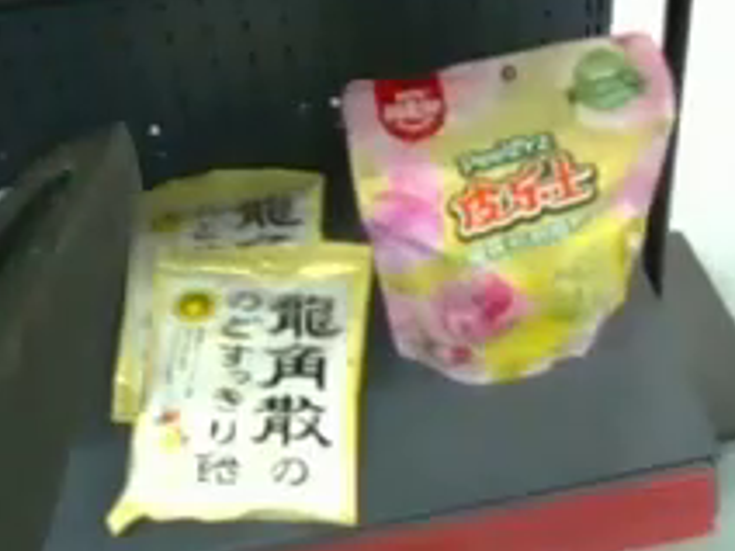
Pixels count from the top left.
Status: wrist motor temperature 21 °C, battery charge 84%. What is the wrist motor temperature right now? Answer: The wrist motor temperature is 21 °C.
the pink pouch at <504, 206> or point <154, 143> nearer to camera Answer: Should be the pink pouch at <504, 206>.
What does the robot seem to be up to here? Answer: Probably picking or arranging packaged goods on a shelf
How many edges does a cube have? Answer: A cube has 12 edges.
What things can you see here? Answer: Two yellow-and-white packets, a pink-and-yellow pouch, a dark shelf, a perforated back panel
How far off is the yellow packet at <244, 379> from whoever took this picture? Answer: Around 667 mm.
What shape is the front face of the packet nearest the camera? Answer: Roughly rectangular
Give me the depth of point <459, 327>. Answer: I'd say 655 mm.
